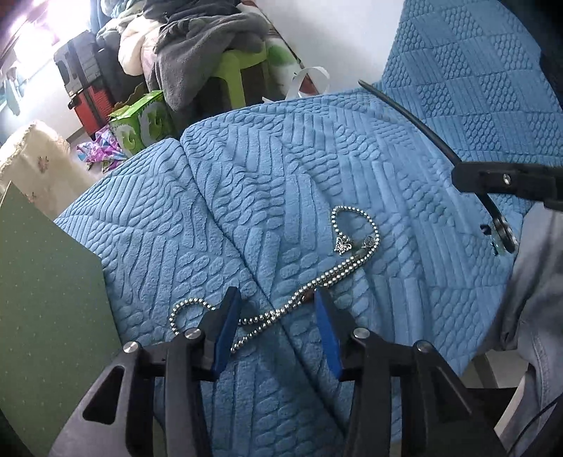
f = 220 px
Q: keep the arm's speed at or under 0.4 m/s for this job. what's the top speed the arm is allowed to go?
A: 0.4 m/s
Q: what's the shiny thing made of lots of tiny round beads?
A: a silvery beaded chain
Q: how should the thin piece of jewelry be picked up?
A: pinch it gently and lift slowly so it doesn't snag
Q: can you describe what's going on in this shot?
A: a silvery beaded chain is lying on a blue quilted cover, with black gripper fingers right by it. there's a plain olive green boxy thing on the left and a brighter green box further back. some clothes are piled up in the background too.
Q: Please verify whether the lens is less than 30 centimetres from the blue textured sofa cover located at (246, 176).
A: yes
